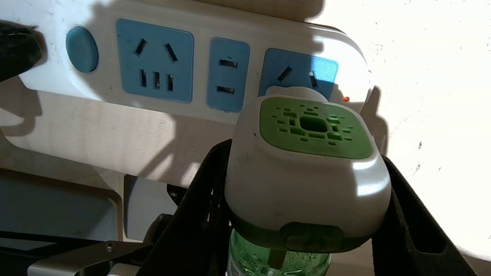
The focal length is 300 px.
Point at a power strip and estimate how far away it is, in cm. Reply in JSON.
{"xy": [178, 58], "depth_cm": 15.0}
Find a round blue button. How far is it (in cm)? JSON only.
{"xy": [81, 44], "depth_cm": 15.0}
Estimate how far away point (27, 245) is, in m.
0.36
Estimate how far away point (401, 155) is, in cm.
19.1
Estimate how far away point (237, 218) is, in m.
0.09
